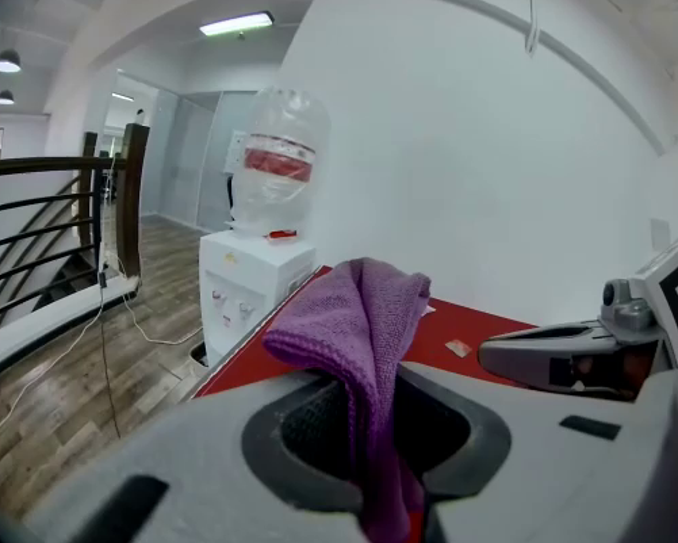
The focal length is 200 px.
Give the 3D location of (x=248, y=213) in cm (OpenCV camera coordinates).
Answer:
(-26.2, -16.3, 55.9)

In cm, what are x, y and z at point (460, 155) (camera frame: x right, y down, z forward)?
(44.6, -44.2, 61.4)

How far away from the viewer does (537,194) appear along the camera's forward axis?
1.857ft

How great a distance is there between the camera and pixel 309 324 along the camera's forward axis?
0.313 ft

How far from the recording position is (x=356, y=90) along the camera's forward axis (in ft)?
2.072

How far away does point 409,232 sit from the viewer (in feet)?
2.439

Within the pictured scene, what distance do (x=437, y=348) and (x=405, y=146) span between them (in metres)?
0.696

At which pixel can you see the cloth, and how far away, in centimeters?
(372, 325), 10.1 centimeters

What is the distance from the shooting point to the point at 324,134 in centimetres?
57.4

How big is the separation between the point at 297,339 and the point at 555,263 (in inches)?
43.68

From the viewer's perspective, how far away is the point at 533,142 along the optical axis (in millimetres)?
511

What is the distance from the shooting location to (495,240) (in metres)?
0.666

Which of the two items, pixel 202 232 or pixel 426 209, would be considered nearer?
pixel 426 209

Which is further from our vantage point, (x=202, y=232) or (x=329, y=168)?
(x=202, y=232)

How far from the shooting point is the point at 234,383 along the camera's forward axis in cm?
28.5

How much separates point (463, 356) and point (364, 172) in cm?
69.8

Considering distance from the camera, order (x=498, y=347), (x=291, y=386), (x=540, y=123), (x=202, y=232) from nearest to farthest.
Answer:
1. (x=291, y=386)
2. (x=498, y=347)
3. (x=540, y=123)
4. (x=202, y=232)

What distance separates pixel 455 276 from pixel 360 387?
812mm
